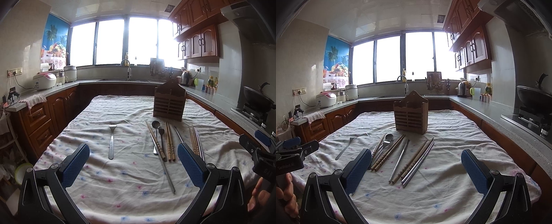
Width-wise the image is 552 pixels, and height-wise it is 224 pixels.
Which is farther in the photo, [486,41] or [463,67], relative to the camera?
[463,67]

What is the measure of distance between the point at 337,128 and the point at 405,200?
4.454ft

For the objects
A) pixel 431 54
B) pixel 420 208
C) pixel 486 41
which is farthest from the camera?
pixel 431 54

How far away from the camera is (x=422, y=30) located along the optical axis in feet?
6.141

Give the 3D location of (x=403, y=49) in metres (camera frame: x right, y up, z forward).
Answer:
(-0.220, 1.349, 2.041)

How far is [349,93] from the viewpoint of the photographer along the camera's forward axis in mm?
1737

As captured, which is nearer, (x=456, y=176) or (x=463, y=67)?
(x=456, y=176)

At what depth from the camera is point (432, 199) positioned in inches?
6.08

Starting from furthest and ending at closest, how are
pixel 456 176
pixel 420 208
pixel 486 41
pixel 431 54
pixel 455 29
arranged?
pixel 431 54
pixel 455 29
pixel 486 41
pixel 456 176
pixel 420 208

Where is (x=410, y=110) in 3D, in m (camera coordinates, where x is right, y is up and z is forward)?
(-0.015, 0.007, 0.459)

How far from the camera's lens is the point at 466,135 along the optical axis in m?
0.416

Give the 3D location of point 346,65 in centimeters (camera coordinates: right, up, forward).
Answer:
(-160.6, 113.0, 201.1)

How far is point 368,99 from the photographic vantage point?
5.585ft

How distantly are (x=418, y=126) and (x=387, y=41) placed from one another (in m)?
2.393

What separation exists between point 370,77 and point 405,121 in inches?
85.57

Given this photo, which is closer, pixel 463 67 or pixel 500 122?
pixel 500 122

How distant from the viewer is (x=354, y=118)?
1.491 metres

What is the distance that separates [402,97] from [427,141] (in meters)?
1.232

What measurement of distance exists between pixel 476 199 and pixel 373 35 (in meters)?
2.921

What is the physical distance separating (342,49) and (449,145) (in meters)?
2.746

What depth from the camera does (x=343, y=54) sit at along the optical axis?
5.982ft

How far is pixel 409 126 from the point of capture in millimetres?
482

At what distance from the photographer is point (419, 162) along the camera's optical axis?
0.909 feet
